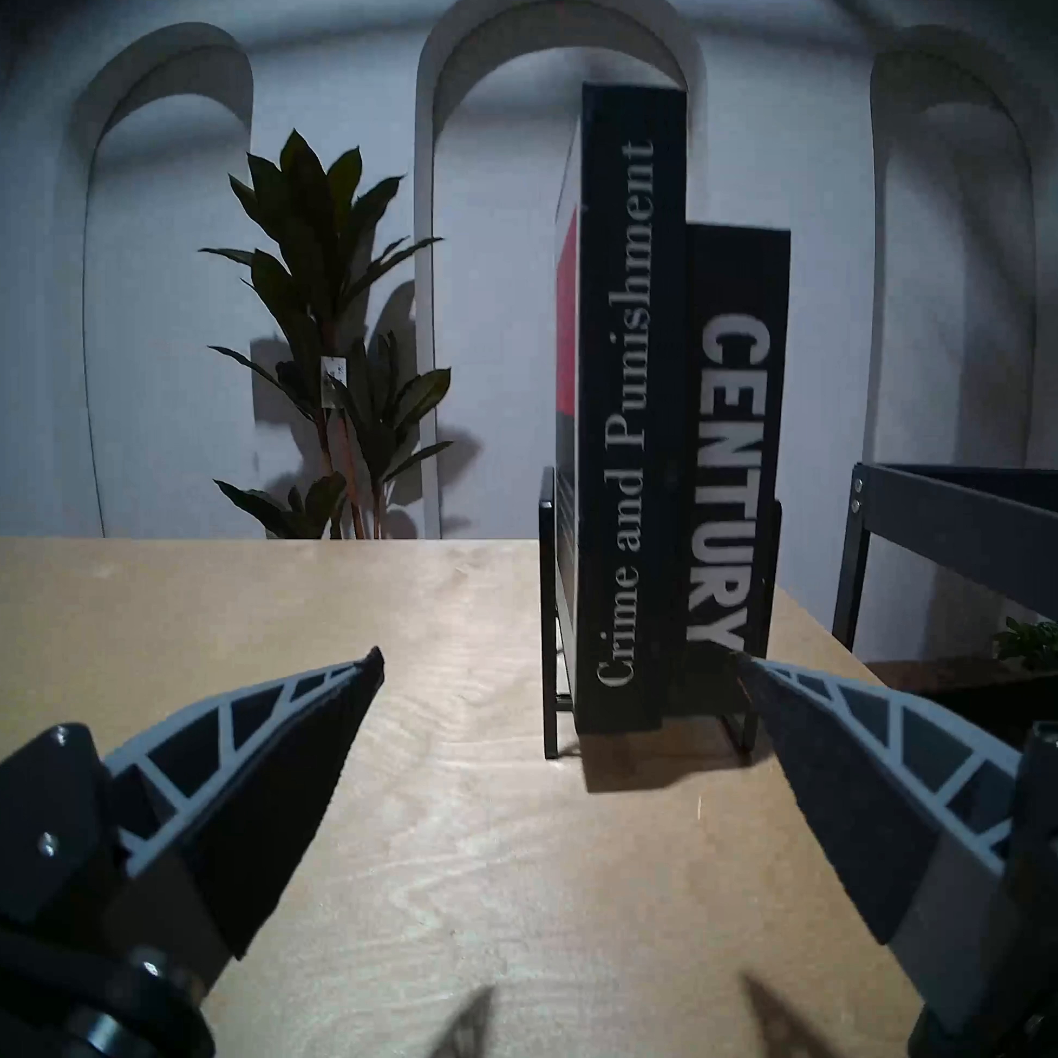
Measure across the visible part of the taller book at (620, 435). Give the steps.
Real span ≈ 26.5 cm
Endpoints: (619, 731), (622, 86)
Apparent span = √((622 − 619)² + (731 − 86)²) = 645 px
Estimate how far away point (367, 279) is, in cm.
124.1
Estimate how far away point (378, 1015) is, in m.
0.139
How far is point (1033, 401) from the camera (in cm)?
163.4
